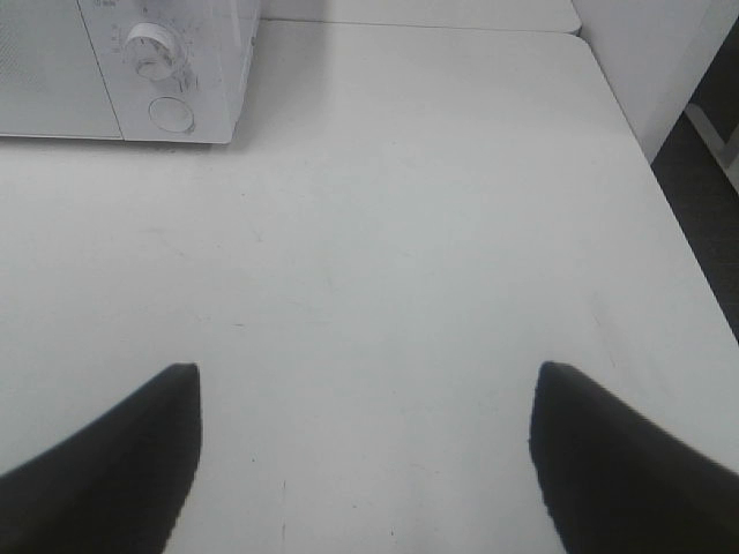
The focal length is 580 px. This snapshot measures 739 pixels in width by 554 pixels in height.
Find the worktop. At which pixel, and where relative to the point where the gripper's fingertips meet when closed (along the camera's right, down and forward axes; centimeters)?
[405, 231], offset (3.0, -5.0, 35.3)

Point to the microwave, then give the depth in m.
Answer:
(127, 68), 0.449 m

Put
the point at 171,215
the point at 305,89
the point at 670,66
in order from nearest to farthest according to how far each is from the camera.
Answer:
the point at 171,215 → the point at 670,66 → the point at 305,89

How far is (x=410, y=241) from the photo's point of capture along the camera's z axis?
1.529 feet

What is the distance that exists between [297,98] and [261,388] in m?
0.320

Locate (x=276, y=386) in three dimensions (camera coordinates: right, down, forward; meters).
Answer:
(-0.061, 0.086, 0.378)

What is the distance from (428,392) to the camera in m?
0.380

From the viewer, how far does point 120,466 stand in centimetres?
8.3

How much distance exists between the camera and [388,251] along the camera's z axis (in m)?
0.458

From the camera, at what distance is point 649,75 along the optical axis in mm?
560

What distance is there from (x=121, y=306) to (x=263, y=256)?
0.106 metres

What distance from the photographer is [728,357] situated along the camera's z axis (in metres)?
0.415

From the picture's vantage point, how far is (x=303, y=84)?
0.599m

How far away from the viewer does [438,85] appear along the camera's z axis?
24.10 inches

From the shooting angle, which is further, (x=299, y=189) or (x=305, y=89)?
(x=305, y=89)

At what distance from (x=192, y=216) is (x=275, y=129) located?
0.130 meters

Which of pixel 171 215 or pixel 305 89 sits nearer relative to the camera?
pixel 171 215

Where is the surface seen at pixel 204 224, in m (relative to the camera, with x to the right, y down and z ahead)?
(-0.132, -0.024, 0.466)

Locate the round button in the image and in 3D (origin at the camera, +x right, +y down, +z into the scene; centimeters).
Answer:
[170, 112], at (-16.5, -11.7, 48.1)

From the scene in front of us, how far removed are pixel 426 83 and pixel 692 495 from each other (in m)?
0.582
